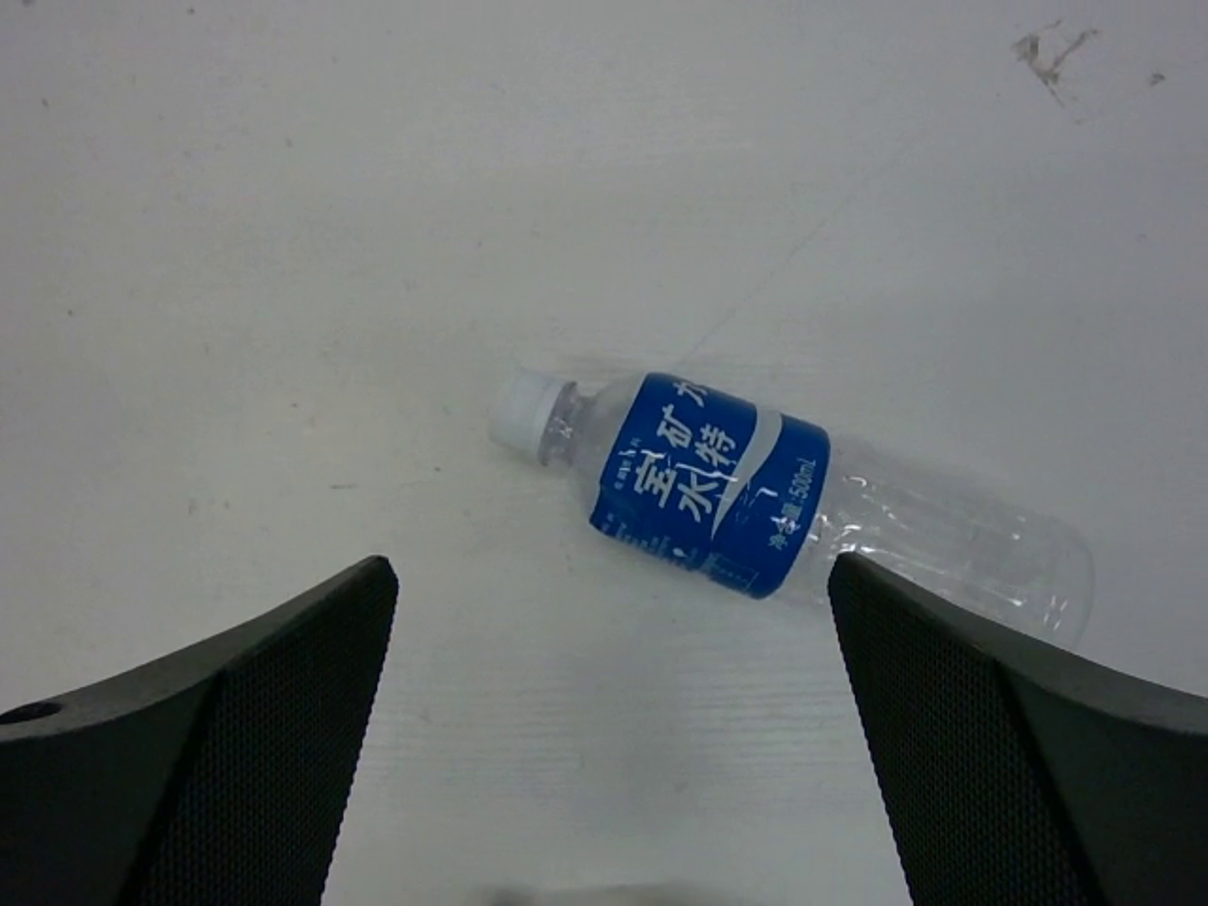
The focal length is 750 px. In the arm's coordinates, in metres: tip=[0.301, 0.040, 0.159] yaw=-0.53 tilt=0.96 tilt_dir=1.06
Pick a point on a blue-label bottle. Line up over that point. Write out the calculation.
Blue-label bottle: at (708, 482)
Where the gripper would land: (624, 543)
Gap right in the picture ~ 0.028 m
Gap up in the picture ~ 0.020 m
Picture right, in the arm's axes = (cos(yaw), sin(yaw)) = (cos(-0.53), sin(-0.53)) = (0.863, -0.506)
Picture up, in the arm's axes = (-sin(yaw), cos(yaw)) = (0.506, 0.863)
Move = gap right * picture right + gap up * picture up = 0.028 * (0.863, -0.506) + 0.020 * (0.506, 0.863) = (0.034, 0.003) m
Target = tip + move = (0.301, 0.040) + (0.034, 0.003) = (0.335, 0.043) m
Distance to move = sqrt(0.034**2 + 0.003**2) = 0.034 m
Lined up to begin with (within 0.02 m)? 0.034 >= 0.02, so no
